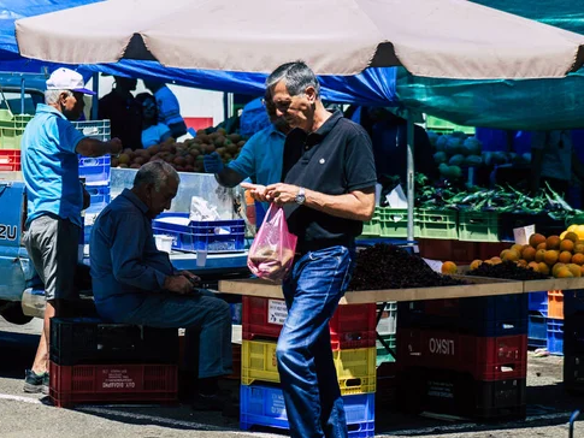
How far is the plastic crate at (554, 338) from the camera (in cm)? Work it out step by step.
Edges: (555, 318), (555, 354)
Physical size ≈ 28.1 cm
Size in pixels = 354 - 318 = 36 px
Focal length ≈ 2470 px
Distance from the camera = focal length * physical size / size in pixels = 2470 * 28.1 / 36 = 1928.0 cm
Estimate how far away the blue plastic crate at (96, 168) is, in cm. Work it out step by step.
Edges: (78, 170), (110, 170)
Physical size ≈ 22.1 cm
Size in pixels = 110 - 78 = 32 px
Distance from the camera = focal length * physical size / size in pixels = 2470 * 22.1 / 32 = 1705.8 cm
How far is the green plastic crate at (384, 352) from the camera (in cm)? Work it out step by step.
Edges: (378, 334), (379, 366)
Physical size ≈ 21.5 cm
Size in pixels = sqrt((379 - 378)^2 + (366 - 334)^2) = 32 px
Distance from the camera = focal length * physical size / size in pixels = 2470 * 21.5 / 32 = 1659.5 cm
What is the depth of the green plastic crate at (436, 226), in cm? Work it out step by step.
Edges: (414, 223), (457, 225)
Physical size ≈ 36.7 cm
Size in pixels = sqrt((457 - 414)^2 + (225 - 223)^2) = 43 px
Distance from the camera = focal length * physical size / size in pixels = 2470 * 36.7 / 43 = 2108.1 cm
